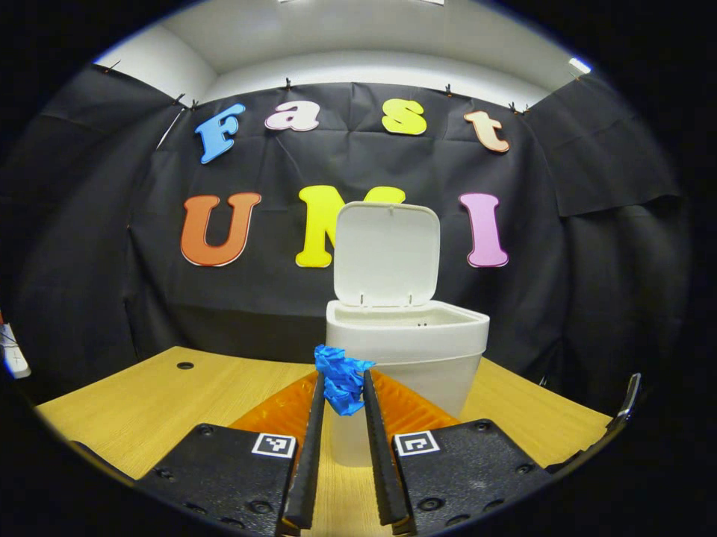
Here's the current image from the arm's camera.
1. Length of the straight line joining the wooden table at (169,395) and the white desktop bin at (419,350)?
Around 0.512 m
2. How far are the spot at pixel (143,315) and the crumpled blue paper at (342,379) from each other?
Around 0.880 m
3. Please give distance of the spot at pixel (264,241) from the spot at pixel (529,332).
Around 0.973 m
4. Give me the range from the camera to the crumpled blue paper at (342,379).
Around 0.135 m
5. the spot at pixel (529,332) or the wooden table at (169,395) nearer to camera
The wooden table at (169,395)
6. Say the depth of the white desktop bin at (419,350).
Around 0.205 m
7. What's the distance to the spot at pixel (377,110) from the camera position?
Around 0.754 m
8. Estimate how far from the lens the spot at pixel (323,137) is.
Around 0.729 m
